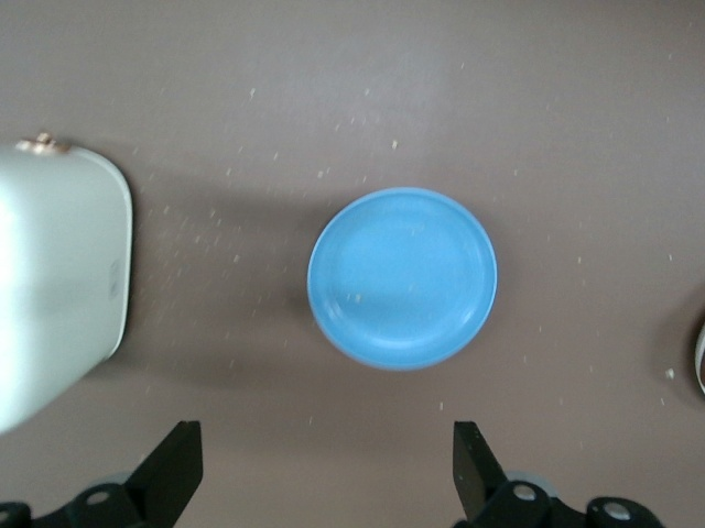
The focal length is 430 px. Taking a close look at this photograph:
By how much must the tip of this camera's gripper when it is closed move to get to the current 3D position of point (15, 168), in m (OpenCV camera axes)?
(-0.239, -0.135, 0.146)

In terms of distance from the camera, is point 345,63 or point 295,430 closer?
point 345,63

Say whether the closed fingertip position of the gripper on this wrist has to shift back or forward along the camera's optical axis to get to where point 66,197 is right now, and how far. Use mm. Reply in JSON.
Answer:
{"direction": "forward", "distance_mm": 175}

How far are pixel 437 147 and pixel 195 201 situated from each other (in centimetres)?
25.7

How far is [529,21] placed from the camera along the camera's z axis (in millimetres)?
404

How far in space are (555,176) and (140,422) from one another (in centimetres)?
55.9

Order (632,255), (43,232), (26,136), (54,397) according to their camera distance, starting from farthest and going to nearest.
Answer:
(632,255), (26,136), (54,397), (43,232)

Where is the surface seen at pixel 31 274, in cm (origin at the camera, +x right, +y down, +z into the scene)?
(-23.7, 0.4, 30.8)

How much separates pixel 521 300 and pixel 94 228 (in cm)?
43.9

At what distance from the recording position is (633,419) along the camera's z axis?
53.2 cm

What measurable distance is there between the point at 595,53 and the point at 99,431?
69.6 centimetres

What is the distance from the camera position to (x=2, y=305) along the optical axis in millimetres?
304

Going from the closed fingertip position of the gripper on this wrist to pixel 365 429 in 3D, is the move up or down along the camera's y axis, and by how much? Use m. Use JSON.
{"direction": "down", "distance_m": 0.138}

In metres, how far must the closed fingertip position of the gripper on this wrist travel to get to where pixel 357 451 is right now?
0.410

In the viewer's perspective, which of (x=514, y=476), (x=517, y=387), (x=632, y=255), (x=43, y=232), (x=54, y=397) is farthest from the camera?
(x=514, y=476)

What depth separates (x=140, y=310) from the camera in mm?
478

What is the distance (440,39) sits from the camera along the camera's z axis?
0.407m

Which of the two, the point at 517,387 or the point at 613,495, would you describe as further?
the point at 613,495

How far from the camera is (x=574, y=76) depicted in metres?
0.419

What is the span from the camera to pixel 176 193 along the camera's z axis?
0.442 metres

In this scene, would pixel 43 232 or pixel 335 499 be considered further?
pixel 335 499

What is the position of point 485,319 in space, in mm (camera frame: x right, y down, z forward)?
(139, 55, 461)

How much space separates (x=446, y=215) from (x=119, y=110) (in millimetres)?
343

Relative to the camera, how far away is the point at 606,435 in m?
0.538

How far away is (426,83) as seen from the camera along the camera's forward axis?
0.418m

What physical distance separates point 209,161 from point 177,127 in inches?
1.74

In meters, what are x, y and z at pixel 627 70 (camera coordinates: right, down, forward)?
(0.268, -0.196, 0.418)
